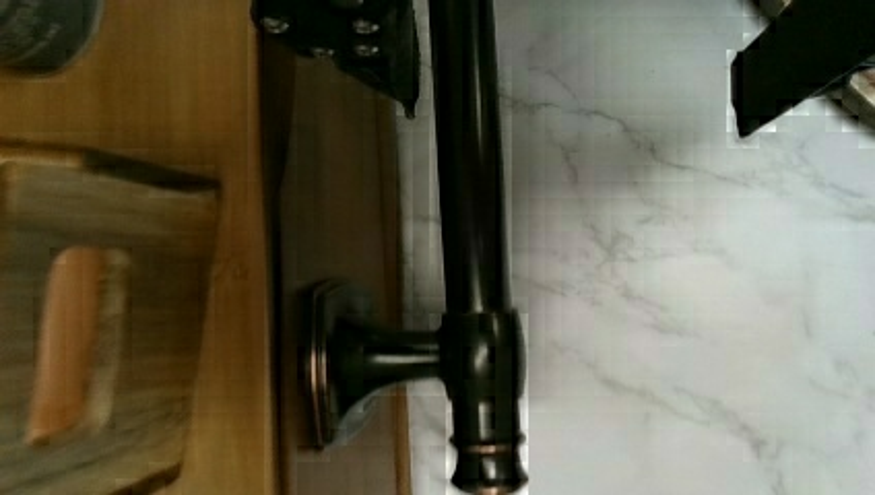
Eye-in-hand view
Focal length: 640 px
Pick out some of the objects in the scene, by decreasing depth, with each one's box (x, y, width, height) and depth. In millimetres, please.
1. dark bronze drawer handle: [254, 0, 272, 493], 195 mm
2. wooden drawer: [0, 0, 407, 495], 174 mm

